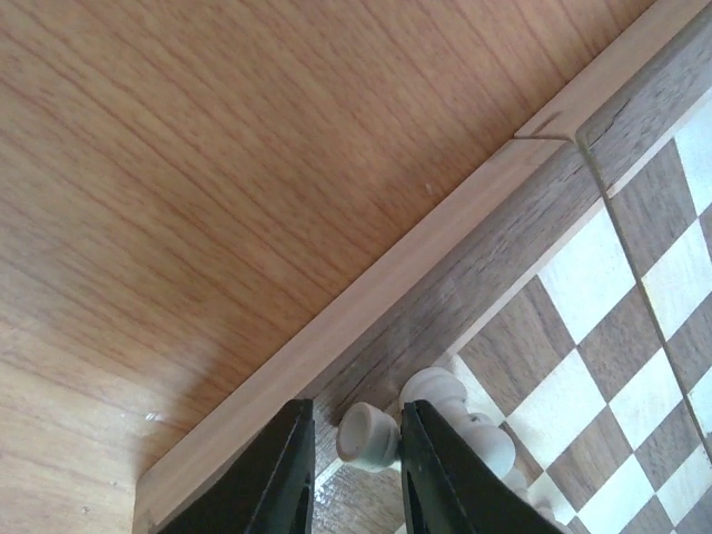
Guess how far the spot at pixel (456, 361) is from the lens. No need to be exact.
approximately 11 centimetres
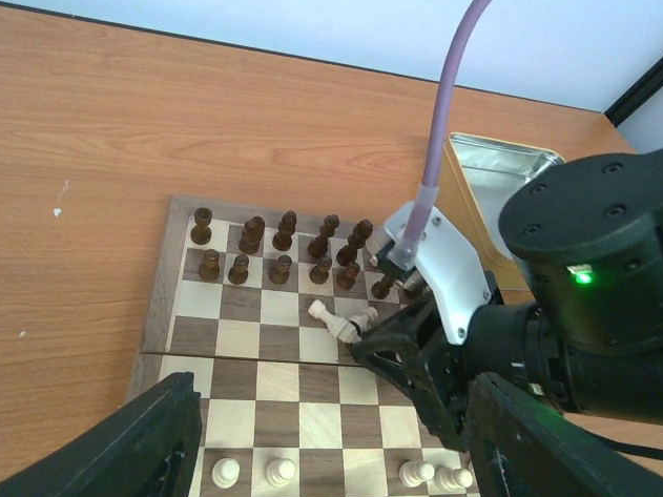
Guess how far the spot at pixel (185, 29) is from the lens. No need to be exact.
approximately 54 centimetres
